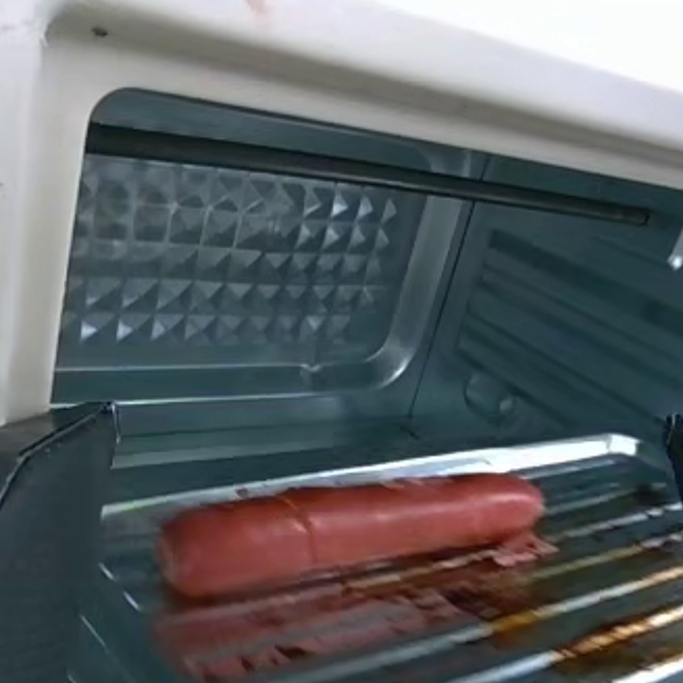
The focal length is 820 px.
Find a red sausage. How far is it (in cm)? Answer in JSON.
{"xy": [219, 548], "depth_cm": 19.7}
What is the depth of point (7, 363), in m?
0.104
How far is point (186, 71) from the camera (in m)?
0.103
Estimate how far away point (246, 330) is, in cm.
37.2
